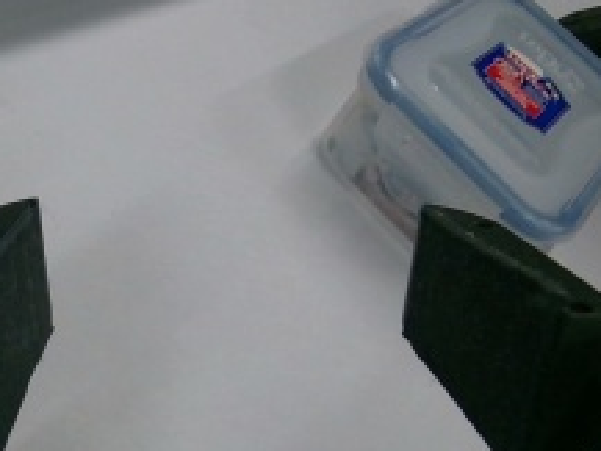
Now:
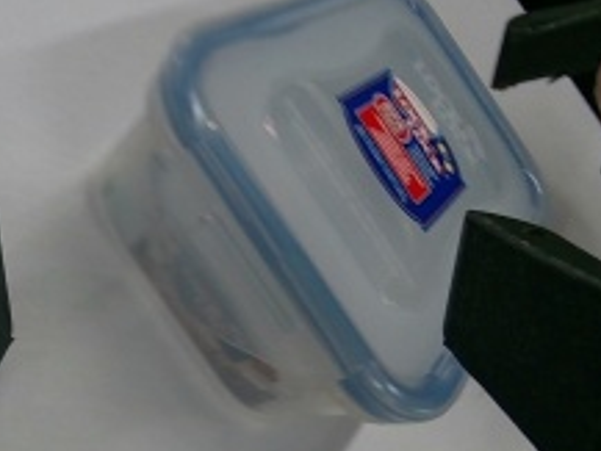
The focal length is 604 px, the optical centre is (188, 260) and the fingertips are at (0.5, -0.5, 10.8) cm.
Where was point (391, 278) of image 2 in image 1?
[524, 159]
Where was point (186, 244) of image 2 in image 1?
[394, 159]
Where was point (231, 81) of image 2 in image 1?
[407, 64]
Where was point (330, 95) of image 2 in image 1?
[465, 63]
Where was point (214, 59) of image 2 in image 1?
[395, 53]
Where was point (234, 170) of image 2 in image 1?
[420, 109]
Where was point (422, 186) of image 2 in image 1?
[536, 108]
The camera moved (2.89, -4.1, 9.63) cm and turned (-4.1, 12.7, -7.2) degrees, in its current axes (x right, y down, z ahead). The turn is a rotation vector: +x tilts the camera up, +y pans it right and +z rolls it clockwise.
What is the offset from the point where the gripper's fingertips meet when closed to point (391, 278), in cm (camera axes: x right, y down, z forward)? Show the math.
Same point in image 1: (524, 159)
Lens distortion: small
With the camera's turn undone = (524, 159) rotated by (4.1, -12.7, 7.2) degrees = (380, 157)
Parallax in y = 157 - 278 = -121 px
Pixels from centre = 157 - 260 = -103 px
Depth = (focal length × move down - pixels from centre × move ahead) / parallax = (604 × (-4.1) - (-103) × 9.63) / (-121) = (-2476.4 - (-991.89)) / (-121) = -1484.51 / (-121) = 12.3 cm
Right of the camera = (x - centre x) × depth / focal length = (391 - 188) × 12.3 / 604 = 4.1 cm
Down from the camera = (y - centre y) × depth / focal length = (278 - 260) × 12.3 / 604 = 0.4 cm
From the fingertips = (right, down, depth) - fingertips = (4.1, 0.4, 12.3) - (0.5, -0.5, 10.8) = (3.6, 0.9, 1.5) cm
Between the fingers? maybe
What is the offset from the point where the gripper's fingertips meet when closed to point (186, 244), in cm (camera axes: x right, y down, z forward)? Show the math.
Same point in image 1: (394, 159)
Lens distortion: small
With the camera's turn undone = (394, 159) rotated by (4.1, -12.7, 7.2) degrees = (268, 138)
Parallax in y = 138 - 244 = -106 px
Pixels from centre = 138 - 260 = -122 px
Depth = (focal length × move down - pixels from centre × move ahead) / parallax = (604 × (-4.1) - (-122) × 9.63) / (-106) = (-2476.4 - (-1174.86)) / (-106) = -1301.54 / (-106) = 12.3 cm
Right of the camera = (x - centre x) × depth / focal length = (186 - 188) × 12.3 / 604 = 0.0 cm
Down from the camera = (y - centre y) × depth / focal length = (244 - 260) × 12.3 / 604 = -0.3 cm
From the fingertips = (right, down, depth) - fingertips = (0.0, -0.3, 12.3) - (0.5, -0.5, 10.8) = (-0.5, 0.2, 1.5) cm
Between the fingers? no
